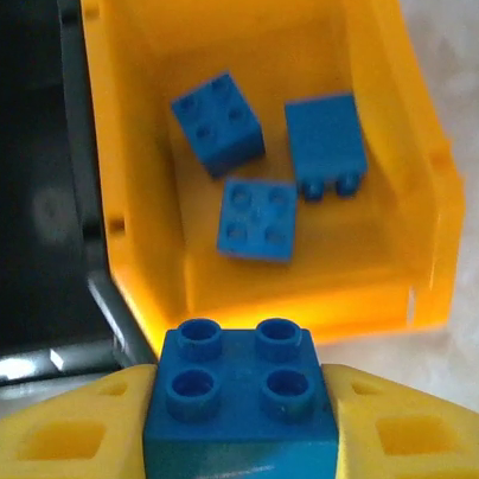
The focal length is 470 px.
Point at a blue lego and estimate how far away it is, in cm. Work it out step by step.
Pixel: (219, 123)
Edge pixels: (201, 86), (240, 165)
Span in the image = sqrt((240 - 201)**2 + (165 - 86)**2) = 88 px
Actual span ~ 4.2 cm
Depth = focal length * actual span / span in the image = 470 * 4.2 / 88 = 22.4 cm
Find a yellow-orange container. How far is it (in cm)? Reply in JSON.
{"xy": [291, 7], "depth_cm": 24.1}
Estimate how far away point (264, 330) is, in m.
0.094
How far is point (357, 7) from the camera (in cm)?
19.2
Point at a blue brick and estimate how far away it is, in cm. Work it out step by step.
Pixel: (325, 133)
Edge pixels: (292, 153), (362, 142)
Span in the image = sqrt((362 - 292)**2 + (153 - 142)**2) = 71 px
Actual span ~ 3.1 cm
Depth = focal length * actual span / span in the image = 470 * 3.1 / 71 = 20.5 cm
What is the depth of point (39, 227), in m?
0.254
